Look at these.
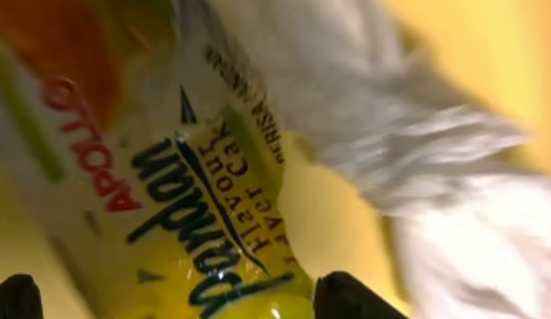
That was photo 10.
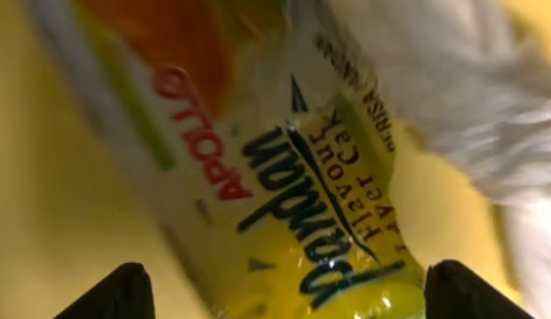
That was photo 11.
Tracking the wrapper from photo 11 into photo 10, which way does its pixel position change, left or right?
left
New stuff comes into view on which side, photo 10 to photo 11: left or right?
left
